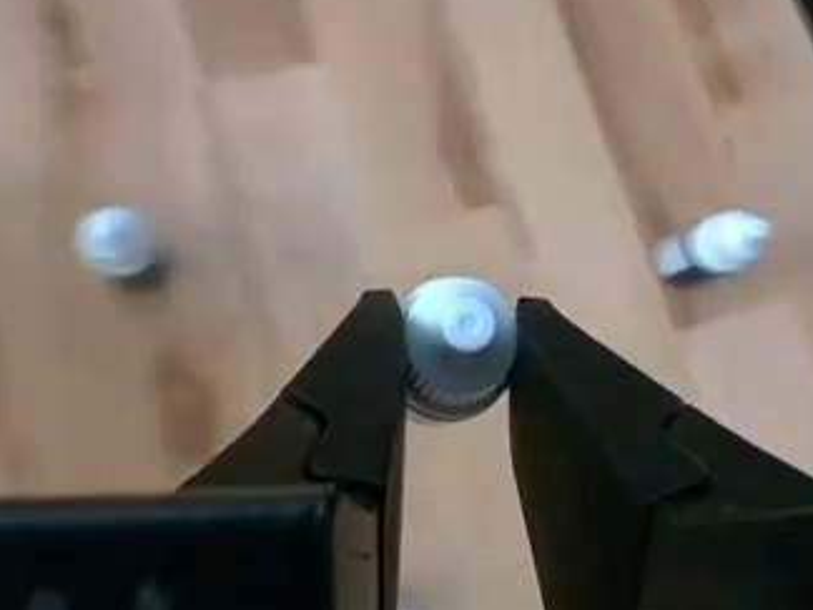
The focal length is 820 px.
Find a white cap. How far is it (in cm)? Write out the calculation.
Position in the image: (114, 234)
Endpoints: (76, 242), (156, 242)
Apparent size = 156 − 76 = 80 px
Physical size ≈ 2.1 cm
Depth = focal length × physical size ÷ apparent size = 820 × 2.1 ÷ 80 = 21.5 cm
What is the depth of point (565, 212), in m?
0.273
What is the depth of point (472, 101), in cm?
28.0
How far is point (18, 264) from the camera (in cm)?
24.5
